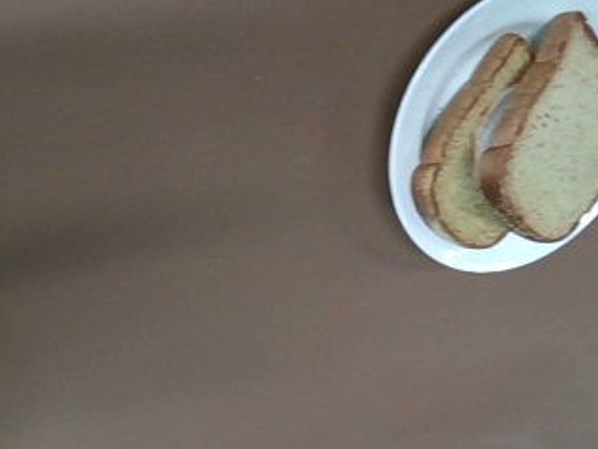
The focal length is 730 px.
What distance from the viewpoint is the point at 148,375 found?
534mm

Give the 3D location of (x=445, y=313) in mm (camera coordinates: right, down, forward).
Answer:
(124, 76, 628)

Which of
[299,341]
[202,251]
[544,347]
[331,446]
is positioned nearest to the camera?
[202,251]

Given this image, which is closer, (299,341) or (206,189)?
(206,189)

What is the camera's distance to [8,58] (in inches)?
16.16

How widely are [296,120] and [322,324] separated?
172mm

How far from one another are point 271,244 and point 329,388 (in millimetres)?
153

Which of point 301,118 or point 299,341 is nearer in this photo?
point 301,118

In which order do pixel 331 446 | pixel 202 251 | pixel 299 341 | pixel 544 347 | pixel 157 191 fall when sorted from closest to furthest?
1. pixel 157 191
2. pixel 202 251
3. pixel 299 341
4. pixel 331 446
5. pixel 544 347

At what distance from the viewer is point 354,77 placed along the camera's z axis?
50.5 cm

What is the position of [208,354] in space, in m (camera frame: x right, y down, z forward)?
(-0.070, 0.099, 0.548)

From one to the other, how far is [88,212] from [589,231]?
1.429 feet

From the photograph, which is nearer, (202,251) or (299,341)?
(202,251)

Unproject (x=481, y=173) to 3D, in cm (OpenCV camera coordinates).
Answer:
(12.4, -3.5, 50.8)

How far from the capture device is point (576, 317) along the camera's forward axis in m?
0.696

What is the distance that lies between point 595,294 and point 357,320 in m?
0.248

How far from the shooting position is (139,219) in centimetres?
48.3

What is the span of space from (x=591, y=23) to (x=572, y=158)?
9.6 centimetres

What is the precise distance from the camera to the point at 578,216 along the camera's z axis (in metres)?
0.543

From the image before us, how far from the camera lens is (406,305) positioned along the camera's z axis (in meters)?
0.607

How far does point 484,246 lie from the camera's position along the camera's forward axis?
567 millimetres

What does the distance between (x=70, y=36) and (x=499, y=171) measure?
0.949 ft

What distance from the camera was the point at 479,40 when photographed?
1.688 feet
